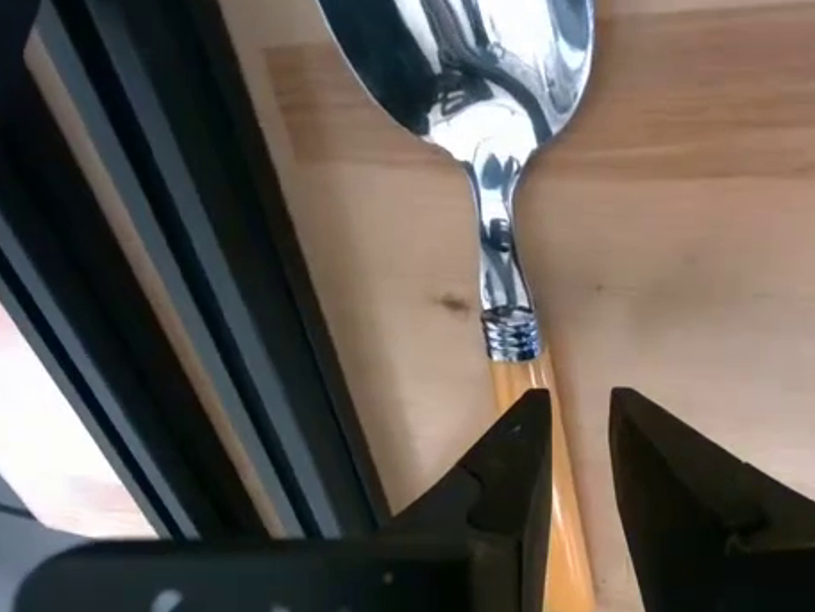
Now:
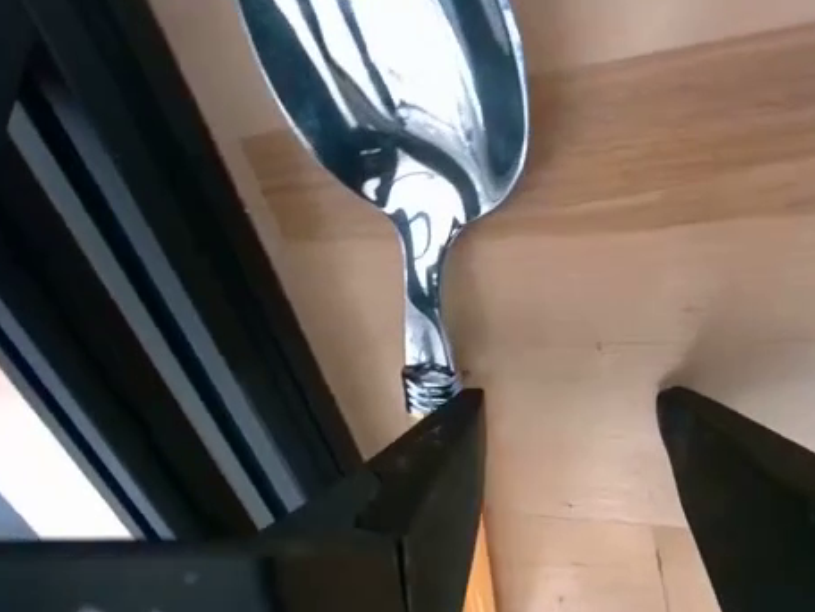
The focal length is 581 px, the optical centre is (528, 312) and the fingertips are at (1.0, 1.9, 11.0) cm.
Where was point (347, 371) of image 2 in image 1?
[341, 297]
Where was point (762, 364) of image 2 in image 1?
[750, 317]
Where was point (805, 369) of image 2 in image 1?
[787, 324]
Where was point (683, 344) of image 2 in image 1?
[680, 293]
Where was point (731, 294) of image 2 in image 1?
[730, 249]
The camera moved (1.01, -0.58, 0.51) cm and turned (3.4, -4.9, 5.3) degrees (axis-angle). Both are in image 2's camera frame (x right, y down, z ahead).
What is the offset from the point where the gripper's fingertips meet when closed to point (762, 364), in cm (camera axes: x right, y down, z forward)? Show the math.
Match in image 1: (750, 317)
Lens distortion: small
With the camera's turn undone = (750, 317) rotated by (-3.4, 4.9, -5.3) degrees = (810, 329)
Shift in x = 810 - 762 = 48 px
Pixels from centre = 810 - 528 = 282 px
Depth = (focal length × move right - pixels from centre × move ahead) / shift = (581 × 1.01 - 282 × 0.51) / 48 = (586.81 - 143.82) / 48 = 442.99 / 48 = 9.2 cm
Right of the camera = (x - centre x) × depth / focal length = (762 - 528) × 9.2 / 581 = 3.7 cm
Down from the camera = (y - centre y) × depth / focal length = (364 - 312) × 9.2 / 581 = 0.8 cm
From the fingertips = (right, down, depth) - fingertips = (3.7, 0.8, 9.2) - (1.0, 1.9, 11.0) = (2.7, -1.1, -1.8) cm
Between the fingers? maybe
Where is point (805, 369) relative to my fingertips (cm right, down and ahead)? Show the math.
Match in image 1: (787, 324)
Lens distortion: small
With the camera's turn undone = (787, 324) rotated by (-3.4, 4.9, -5.3) degrees = (851, 332)
Shift in x = 851 - 805 = 46 px
Pixels from centre = 851 - 528 = 323 px
Depth = (focal length × move right - pixels from centre × move ahead) / shift = (581 × 1.01 - 323 × 0.51) / 46 = (586.81 - 164.73) / 46 = 422.08 / 46 = 9.2 cm
Right of the camera = (x - centre x) × depth / focal length = (805 - 528) × 9.2 / 581 = 4.4 cm
Down from the camera = (y - centre y) × depth / focal length = (369 - 312) × 9.2 / 581 = 0.9 cm
From the fingertips = (right, down, depth) - fingertips = (4.4, 0.9, 9.2) - (1.0, 1.9, 11.0) = (3.4, -1.0, -1.8) cm
Between the fingers? maybe
